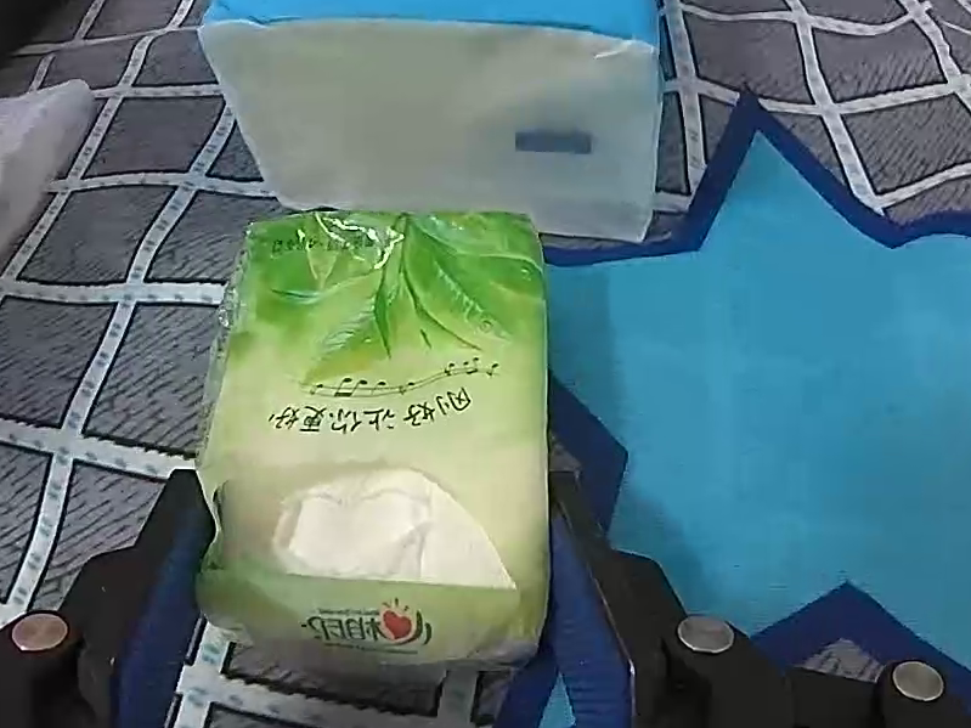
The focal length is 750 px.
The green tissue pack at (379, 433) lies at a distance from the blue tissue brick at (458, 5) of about 8 cm.
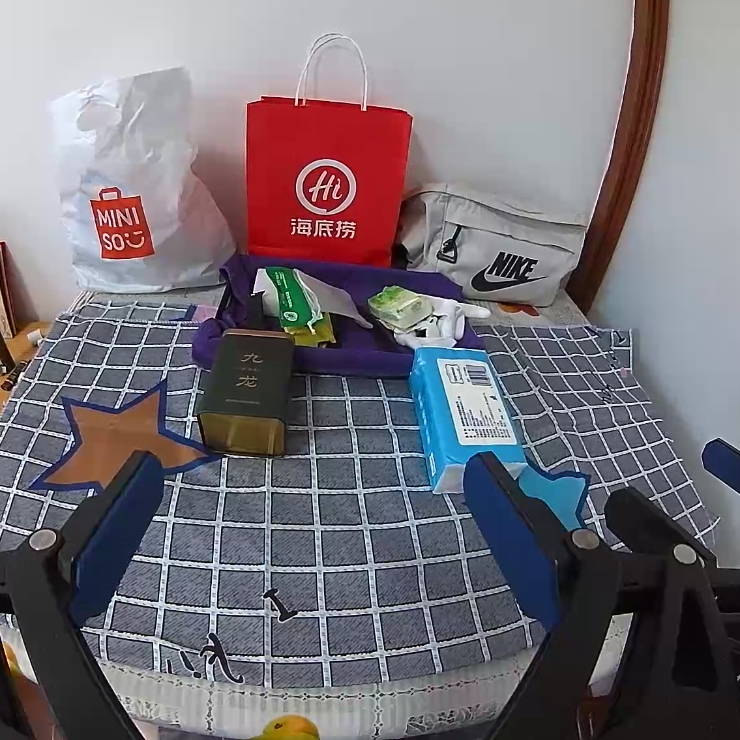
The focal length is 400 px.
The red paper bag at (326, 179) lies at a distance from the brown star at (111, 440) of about 44 cm.
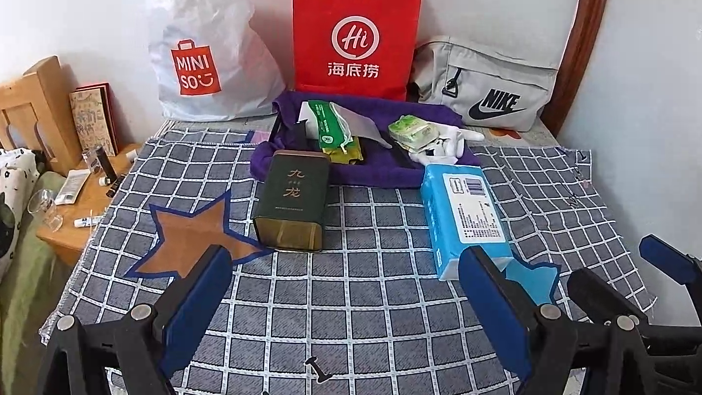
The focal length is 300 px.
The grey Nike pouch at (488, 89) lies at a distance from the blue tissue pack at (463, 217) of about 34 cm.
